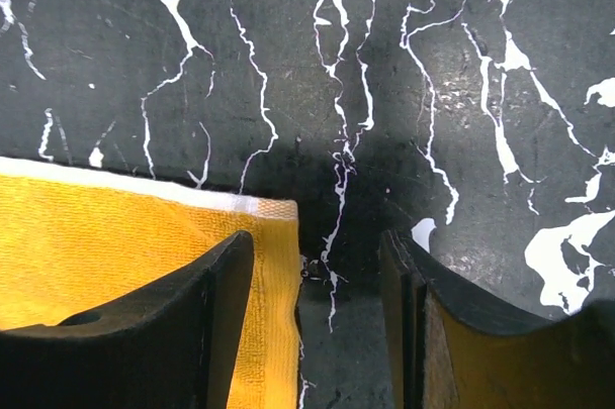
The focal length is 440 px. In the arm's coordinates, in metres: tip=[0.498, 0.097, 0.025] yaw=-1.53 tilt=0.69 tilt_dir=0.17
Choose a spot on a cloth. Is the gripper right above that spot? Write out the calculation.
Cloth: pixel (42, 237)
Going straight down, the gripper lands at: (318, 231)
Gap right in the picture ~ -0.107 m
Gap up in the picture ~ -0.006 m
Picture right, in the arm's axes = (cos(yaw), sin(yaw)) = (cos(-1.53), sin(-1.53)) = (0.041, -0.999)
Picture up, in the arm's axes = (-sin(yaw), cos(yaw)) = (0.999, 0.041)
Move = gap right * picture right + gap up * picture up = -0.107 * (0.041, -0.999) + (-0.006) * (0.999, 0.041) = (-0.010, 0.107) m
Goal = tip + move = (0.498, 0.097) + (-0.010, 0.107) = (0.488, 0.204) m
Distance to move = sqrt((-0.010)**2 + 0.107**2) = 0.107 m
Lined up (within 0.02 m)? 0.107 >= 0.02, so no
